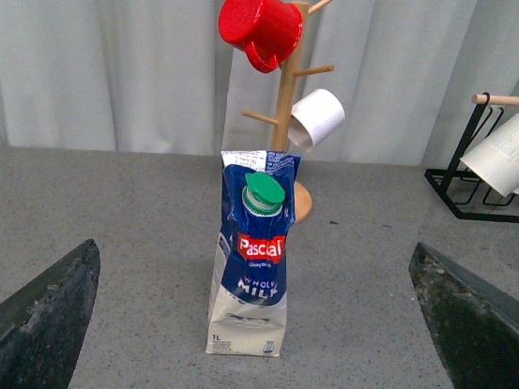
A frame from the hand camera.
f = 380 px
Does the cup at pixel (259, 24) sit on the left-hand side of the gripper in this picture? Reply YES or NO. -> NO
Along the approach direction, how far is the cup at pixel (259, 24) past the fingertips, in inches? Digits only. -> 13.3
